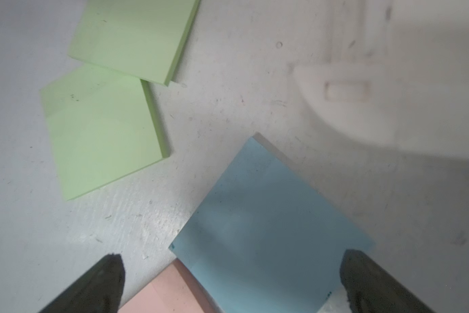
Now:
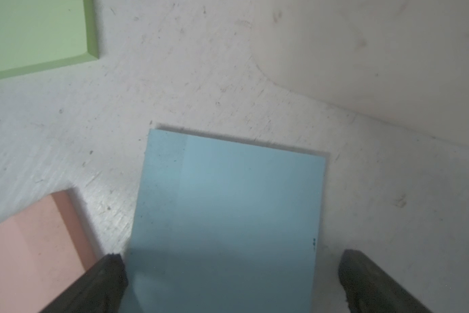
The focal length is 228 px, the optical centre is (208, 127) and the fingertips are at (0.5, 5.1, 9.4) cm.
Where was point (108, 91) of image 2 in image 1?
[181, 180]
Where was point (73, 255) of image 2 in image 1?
[198, 308]
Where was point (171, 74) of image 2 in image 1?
[226, 157]
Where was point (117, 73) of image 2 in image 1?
[184, 165]
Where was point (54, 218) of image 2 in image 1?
[179, 281]
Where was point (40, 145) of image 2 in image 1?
[141, 230]
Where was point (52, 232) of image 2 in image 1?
[179, 292]
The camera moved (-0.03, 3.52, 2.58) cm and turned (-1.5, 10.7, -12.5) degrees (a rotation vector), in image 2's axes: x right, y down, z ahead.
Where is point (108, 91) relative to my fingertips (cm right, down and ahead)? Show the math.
Match in image 1: (181, 180)
Lens distortion: small, but non-square pixels can throw off triangulation
Depth by eye ≈ 10.7 cm
Right of the camera = (x − centre x) × depth / focal length = (108 − 208) × 10.7 / 228 = -4.7 cm
Down from the camera = (y − centre y) × depth / focal length = (91 − 127) × 10.7 / 228 = -1.7 cm
From the fingertips = (right, down, depth) − fingertips = (-4.7, -1.7, 10.7) − (0.5, 5.1, 9.4) = (-5.2, -6.8, 1.3) cm
Is that point where the fingertips would close? no
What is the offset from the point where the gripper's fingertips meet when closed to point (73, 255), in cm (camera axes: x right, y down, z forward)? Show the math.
Match in image 1: (198, 308)
Lens distortion: small, but non-square pixels can throw off triangulation
Depth by eye ≈ 9.5 cm
Right of the camera ≈ -5.7 cm
Down from the camera ≈ 5.0 cm
From the fingertips = (right, down, depth) − fingertips = (-5.7, 5.0, 9.5) − (0.5, 5.1, 9.4) = (-6.2, -0.1, 0.1) cm
Is that point where the fingertips would close? no
